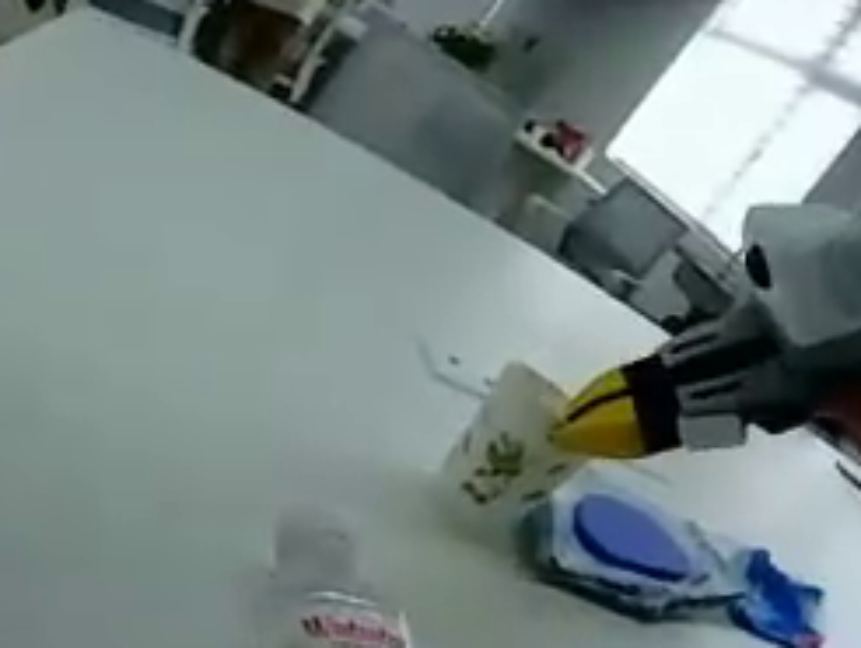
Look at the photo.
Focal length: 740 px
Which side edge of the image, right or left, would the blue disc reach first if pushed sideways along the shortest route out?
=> right
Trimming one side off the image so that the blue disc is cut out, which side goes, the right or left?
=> right
